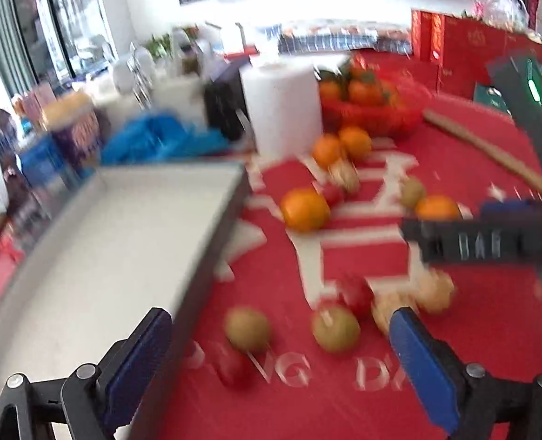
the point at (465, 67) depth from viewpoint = 104 centimetres
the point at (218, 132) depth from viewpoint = 34 centimetres
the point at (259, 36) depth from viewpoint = 146 centimetres
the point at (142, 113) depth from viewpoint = 32 centimetres
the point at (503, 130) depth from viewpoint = 33 centimetres
